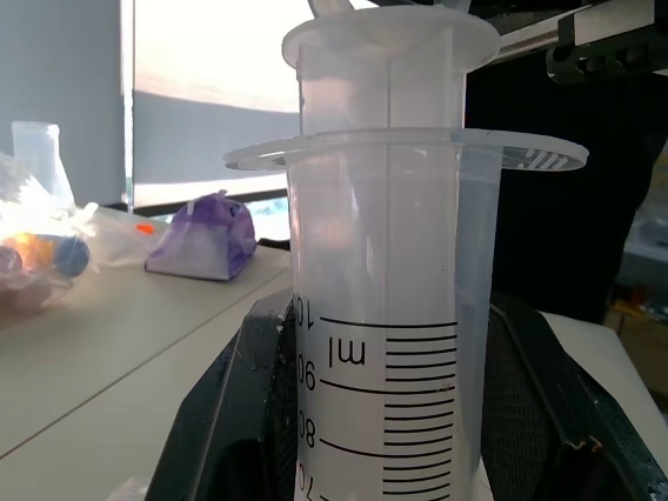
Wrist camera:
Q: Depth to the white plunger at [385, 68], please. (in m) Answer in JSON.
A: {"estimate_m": 0.076}
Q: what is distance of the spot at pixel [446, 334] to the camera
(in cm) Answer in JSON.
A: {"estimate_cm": 7.6}
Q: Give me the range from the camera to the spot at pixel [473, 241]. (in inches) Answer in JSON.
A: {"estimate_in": 3.1}
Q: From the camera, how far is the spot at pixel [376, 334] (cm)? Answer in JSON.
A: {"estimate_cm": 7.5}
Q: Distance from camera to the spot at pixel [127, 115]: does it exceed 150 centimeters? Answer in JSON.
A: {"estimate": false}
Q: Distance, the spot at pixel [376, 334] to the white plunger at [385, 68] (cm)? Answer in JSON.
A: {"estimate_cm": 4.3}
